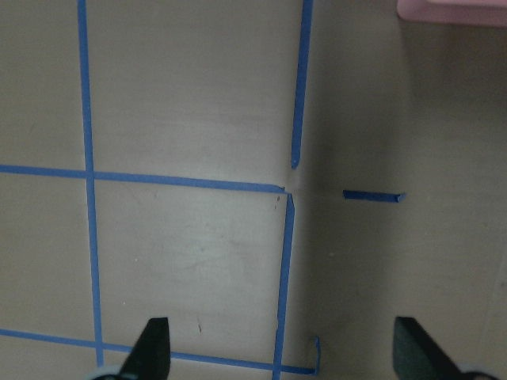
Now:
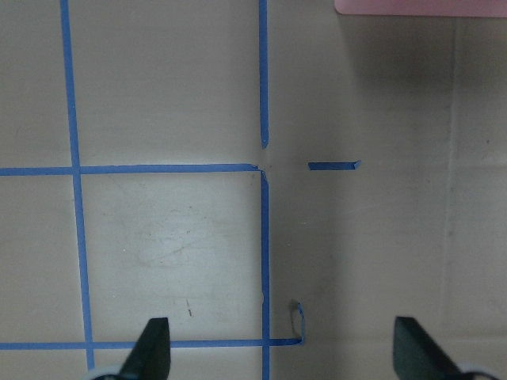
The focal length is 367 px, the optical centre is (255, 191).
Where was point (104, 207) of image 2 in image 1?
[117, 214]
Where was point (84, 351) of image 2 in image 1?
[94, 349]
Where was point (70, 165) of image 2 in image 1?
[83, 168]
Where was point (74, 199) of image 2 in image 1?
[86, 204]
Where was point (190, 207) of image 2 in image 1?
[207, 225]
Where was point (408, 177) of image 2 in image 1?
[460, 218]
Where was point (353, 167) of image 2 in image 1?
[396, 200]
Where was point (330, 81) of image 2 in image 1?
[381, 99]
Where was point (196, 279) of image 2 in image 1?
[208, 297]
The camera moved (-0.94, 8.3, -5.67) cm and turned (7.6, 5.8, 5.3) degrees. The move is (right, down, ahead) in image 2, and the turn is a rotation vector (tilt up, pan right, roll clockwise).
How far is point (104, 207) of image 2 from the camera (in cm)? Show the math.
Same point in image 1: (117, 214)
Lens distortion: small
Without the rotation = (117, 214) rotated by (-7.6, -5.8, -5.3) degrees = (75, 281)
Parallax in y = 281 - 207 = 74 px
Pixels from centre = 281 - 191 = 90 px
Depth = (focal length * move down - pixels from centre * move ahead) / parallax = (367 * 8.3 - 90 * (-5.67)) / 74 = (3046.1 - (-510.3)) / 74 = 3556.4 / 74 = 48.1 cm
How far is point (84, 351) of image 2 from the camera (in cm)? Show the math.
Same point in image 1: (94, 349)
Lens distortion: small
Without the rotation = (94, 349) rotated by (-7.6, -5.8, -5.3) degrees = (53, 439)
Parallax in y = 439 - 351 = 88 px
Pixels from centre = 439 - 191 = 248 px
Depth = (focal length * move down - pixels from centre * move ahead) / parallax = (367 * 8.3 - 248 * (-5.67)) / 88 = (3046.1 - (-1406.16)) / 88 = 4452.26 / 88 = 50.6 cm
